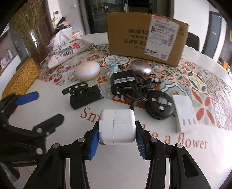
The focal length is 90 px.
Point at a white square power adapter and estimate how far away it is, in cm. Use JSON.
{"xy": [117, 125], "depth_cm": 9.9}
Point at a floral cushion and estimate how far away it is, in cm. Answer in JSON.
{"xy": [68, 51], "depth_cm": 29.3}
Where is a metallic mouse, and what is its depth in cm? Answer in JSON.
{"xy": [141, 67], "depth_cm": 19.0}
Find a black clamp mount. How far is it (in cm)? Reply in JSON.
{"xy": [83, 95], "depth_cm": 15.8}
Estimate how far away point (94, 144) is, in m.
0.076
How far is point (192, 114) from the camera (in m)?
0.127
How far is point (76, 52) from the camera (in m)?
0.320
